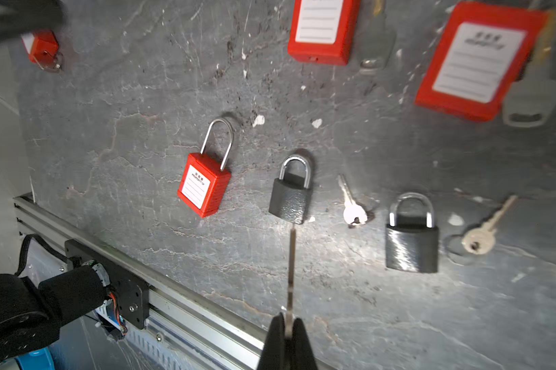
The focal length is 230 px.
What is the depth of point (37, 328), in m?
0.266
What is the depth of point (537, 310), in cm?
13.8
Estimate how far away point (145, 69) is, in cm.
24.3
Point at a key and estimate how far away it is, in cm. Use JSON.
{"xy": [479, 240], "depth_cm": 14.3}
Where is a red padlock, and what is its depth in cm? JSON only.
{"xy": [204, 181], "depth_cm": 20.8}
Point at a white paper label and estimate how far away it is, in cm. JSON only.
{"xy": [483, 50], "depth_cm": 11.3}
